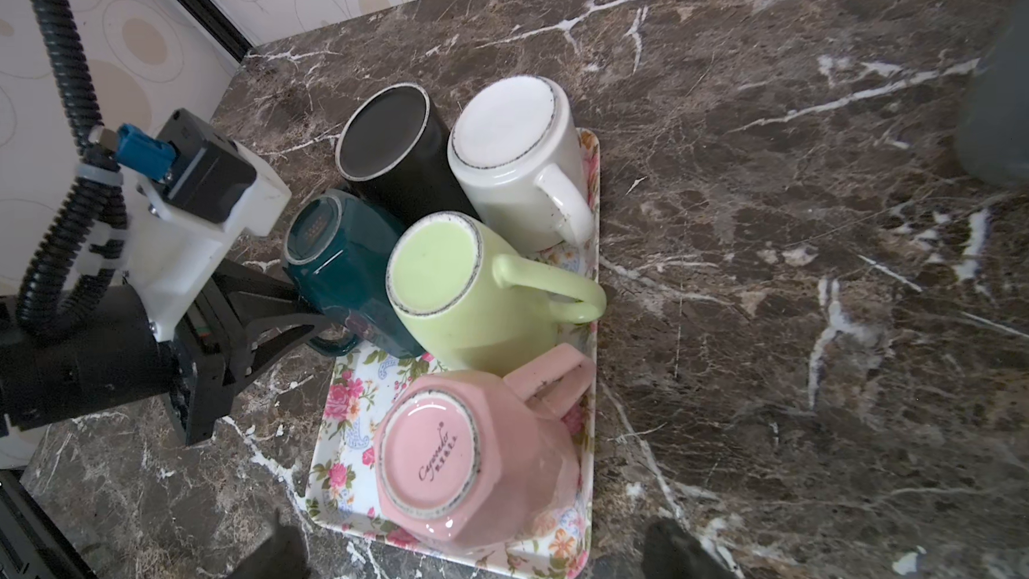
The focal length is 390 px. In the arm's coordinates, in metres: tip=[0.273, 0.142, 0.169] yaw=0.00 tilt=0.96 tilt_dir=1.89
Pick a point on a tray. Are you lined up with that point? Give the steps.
Tray: at (549, 558)
Going straight down, the gripper lands at: (583, 527)
Error right in the picture ≈ -0.024 m
Error up in the picture ≈ -0.015 m
Picture right, in the arm's axes = (cos(yaw), sin(yaw)) = (cos(0.00), sin(0.00)) = (1.000, 0.000)
Picture up, in the arm's axes = (-sin(yaw), cos(yaw)) = (0.000, 1.000)
Move = error right × picture right + error up × picture up = -0.024 × (1.000, 0.000) + (-0.015) × (0.000, 1.000) = (-0.024, -0.015) m
New position = tip + move = (0.273, 0.142) + (-0.024, -0.015) = (0.249, 0.127) m
Length of the move = √((-0.024)² + (-0.015)²) = 0.028 m
Lined up (within 0.02 m)? 0.028 ≥ 0.02, so no
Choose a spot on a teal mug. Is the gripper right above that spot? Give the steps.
Teal mug: at (344, 234)
Going straight down, the gripper lands at: (583, 527)
Error right in the picture ≈ -0.107 m
Error up in the picture ≈ 0.147 m
Picture right, in the arm's axes = (cos(yaw), sin(yaw)) = (cos(0.00), sin(0.00)) = (1.000, 0.000)
Picture up, in the arm's axes = (-sin(yaw), cos(yaw)) = (0.000, 1.000)
Move = error right × picture right + error up × picture up = -0.107 × (1.000, 0.000) + 0.147 × (0.000, 1.000) = (-0.107, 0.147) m
New position = tip + move = (0.273, 0.142) + (-0.107, 0.147) = (0.166, 0.289) m
Length of the move = √((-0.107)² + 0.147²) = 0.182 m
Lined up (within 0.02 m)? 0.182 ≥ 0.02, so no
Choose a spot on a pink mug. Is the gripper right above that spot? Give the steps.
Pink mug: at (475, 454)
Going straight down, the gripper lands at: (583, 527)
Error right in the picture ≈ -0.020 m
Error up in the picture ≈ 0.026 m
Picture right, in the arm's axes = (cos(yaw), sin(yaw)) = (cos(0.00), sin(0.00)) = (1.000, 0.000)
Picture up, in the arm's axes = (-sin(yaw), cos(yaw)) = (0.000, 1.000)
Move = error right × picture right + error up × picture up = -0.020 × (1.000, 0.000) + 0.026 × (0.000, 1.000) = (-0.020, 0.026) m
New position = tip + move = (0.273, 0.142) + (-0.020, 0.026) = (0.253, 0.168) m
Length of the move = √((-0.020)² + 0.026²) = 0.033 m
Lined up (within 0.02 m)? 0.033 ≥ 0.02, so no
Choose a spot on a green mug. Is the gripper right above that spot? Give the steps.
Green mug: at (475, 306)
Going straight down, the gripper lands at: (583, 527)
Error right in the picture ≈ -0.029 m
Error up in the picture ≈ 0.094 m
Picture right, in the arm's axes = (cos(yaw), sin(yaw)) = (cos(0.00), sin(0.00)) = (1.000, 0.000)
Picture up, in the arm's axes = (-sin(yaw), cos(yaw)) = (0.000, 1.000)
Move = error right × picture right + error up × picture up = -0.029 × (1.000, 0.000) + 0.094 × (0.000, 1.000) = (-0.029, 0.094) m
New position = tip + move = (0.273, 0.142) + (-0.029, 0.094) = (0.244, 0.236) m
Length of the move = √((-0.029)² + 0.094²) = 0.098 m
Lined up (within 0.02 m)? 0.098 ≥ 0.02, so no
